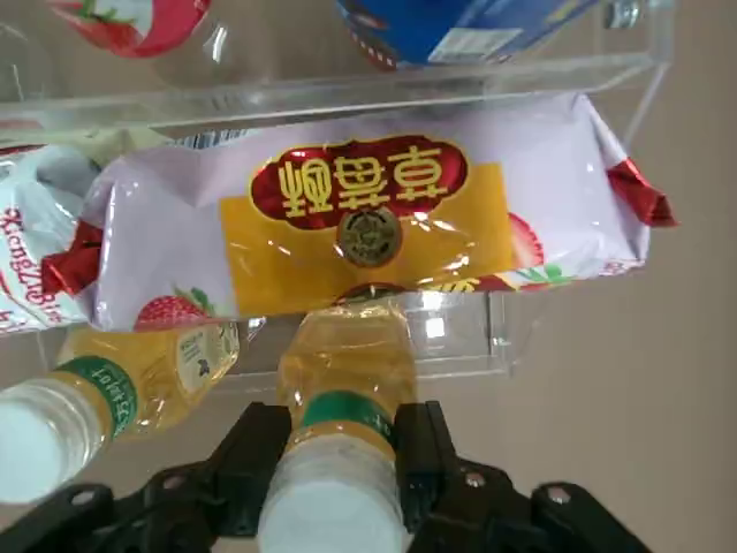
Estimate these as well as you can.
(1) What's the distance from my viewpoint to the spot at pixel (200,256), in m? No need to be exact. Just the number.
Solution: 0.13
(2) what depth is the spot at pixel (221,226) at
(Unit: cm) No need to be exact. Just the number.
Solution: 13
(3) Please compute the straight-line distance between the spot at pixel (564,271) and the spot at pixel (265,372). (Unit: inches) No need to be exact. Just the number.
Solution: 9
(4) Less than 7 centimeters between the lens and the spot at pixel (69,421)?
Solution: No
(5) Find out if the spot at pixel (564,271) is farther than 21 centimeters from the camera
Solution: No
